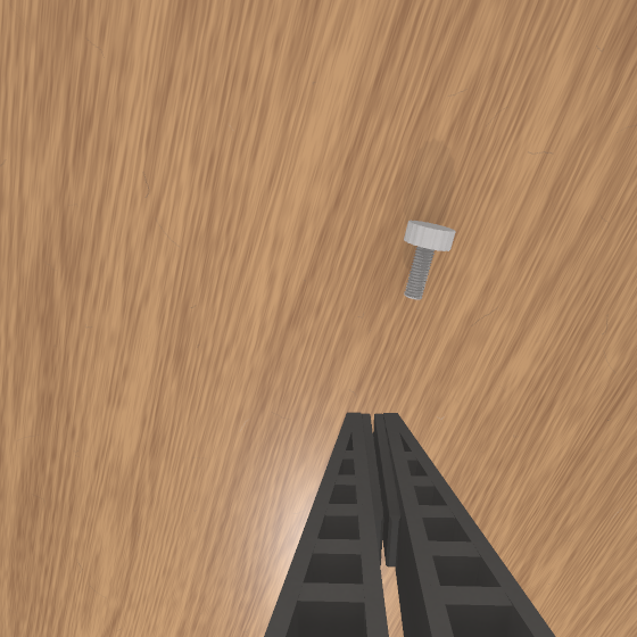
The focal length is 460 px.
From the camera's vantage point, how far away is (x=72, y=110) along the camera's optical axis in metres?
0.172

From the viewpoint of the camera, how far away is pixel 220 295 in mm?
201

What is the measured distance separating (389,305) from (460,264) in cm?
3.5

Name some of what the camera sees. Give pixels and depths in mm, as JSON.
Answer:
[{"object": "bolt", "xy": [424, 251], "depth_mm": 185}]

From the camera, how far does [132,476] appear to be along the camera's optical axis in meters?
0.233

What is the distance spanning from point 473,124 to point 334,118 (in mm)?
55

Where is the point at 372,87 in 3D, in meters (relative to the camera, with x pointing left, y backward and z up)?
(-0.021, -0.174, 0.088)

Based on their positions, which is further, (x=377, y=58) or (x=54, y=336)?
(x=54, y=336)

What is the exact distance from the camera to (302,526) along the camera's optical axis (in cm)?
24.9

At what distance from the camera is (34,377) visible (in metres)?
0.211

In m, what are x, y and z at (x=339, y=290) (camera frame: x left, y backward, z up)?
(-0.009, -0.202, 0.012)

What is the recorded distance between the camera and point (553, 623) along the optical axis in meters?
0.286

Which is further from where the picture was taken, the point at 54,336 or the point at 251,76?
the point at 54,336

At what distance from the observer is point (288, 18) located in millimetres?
165

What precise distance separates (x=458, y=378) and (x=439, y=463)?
0.050 metres

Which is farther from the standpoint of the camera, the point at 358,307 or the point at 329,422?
the point at 329,422

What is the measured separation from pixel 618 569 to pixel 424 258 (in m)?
0.236

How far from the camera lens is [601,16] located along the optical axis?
0.168m
